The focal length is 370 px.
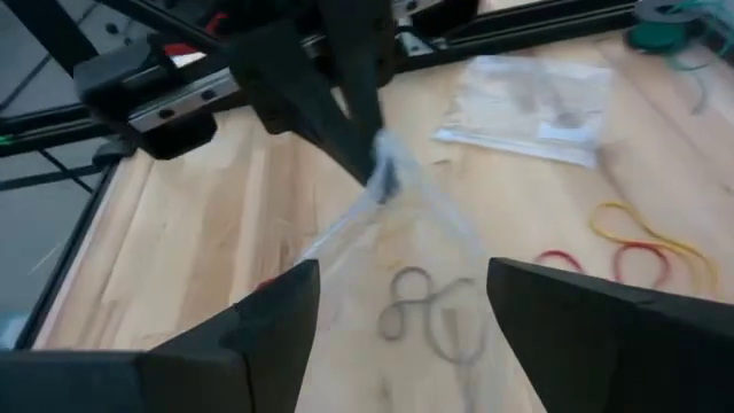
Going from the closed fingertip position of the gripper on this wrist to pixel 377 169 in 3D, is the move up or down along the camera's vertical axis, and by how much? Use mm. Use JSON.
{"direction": "up", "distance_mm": 33}

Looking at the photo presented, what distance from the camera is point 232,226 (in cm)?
37.8

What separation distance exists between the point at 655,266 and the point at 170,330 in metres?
0.395

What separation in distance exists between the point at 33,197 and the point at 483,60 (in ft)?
1.953

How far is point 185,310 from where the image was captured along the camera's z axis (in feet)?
1.070

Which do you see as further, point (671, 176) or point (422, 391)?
point (671, 176)

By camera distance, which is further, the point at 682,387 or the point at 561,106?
the point at 561,106

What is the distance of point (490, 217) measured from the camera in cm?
33.2

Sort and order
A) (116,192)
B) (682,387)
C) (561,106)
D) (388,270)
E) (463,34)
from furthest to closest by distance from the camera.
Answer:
(463,34) > (116,192) > (561,106) > (388,270) > (682,387)

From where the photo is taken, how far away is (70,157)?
50.4cm

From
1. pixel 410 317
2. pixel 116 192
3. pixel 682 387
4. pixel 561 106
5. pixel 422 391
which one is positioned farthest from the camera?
pixel 116 192

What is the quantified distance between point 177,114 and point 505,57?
426 mm

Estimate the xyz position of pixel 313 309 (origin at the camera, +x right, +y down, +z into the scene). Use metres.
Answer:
(-0.014, 0.026, 0.097)

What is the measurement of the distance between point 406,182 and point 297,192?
268 mm

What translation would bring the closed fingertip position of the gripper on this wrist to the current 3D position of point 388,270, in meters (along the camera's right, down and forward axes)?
(0.007, 0.034, 0.208)

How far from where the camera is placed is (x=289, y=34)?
0.140 meters

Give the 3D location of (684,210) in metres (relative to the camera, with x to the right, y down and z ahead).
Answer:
(0.261, 0.001, 0.303)

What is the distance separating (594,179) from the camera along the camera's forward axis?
1.108 feet

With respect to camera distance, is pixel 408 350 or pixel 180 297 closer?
pixel 408 350

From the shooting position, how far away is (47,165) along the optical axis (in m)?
0.501

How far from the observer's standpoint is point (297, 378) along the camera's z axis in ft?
0.287

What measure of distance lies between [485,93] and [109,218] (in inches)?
17.94

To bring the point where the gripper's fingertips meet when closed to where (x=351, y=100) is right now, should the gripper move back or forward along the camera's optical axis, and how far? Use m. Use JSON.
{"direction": "forward", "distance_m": 0.035}

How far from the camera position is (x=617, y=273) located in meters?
0.281

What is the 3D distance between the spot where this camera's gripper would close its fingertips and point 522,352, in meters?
0.038

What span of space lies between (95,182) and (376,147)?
470 millimetres

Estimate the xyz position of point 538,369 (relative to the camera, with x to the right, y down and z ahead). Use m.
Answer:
(0.036, 0.034, 0.077)
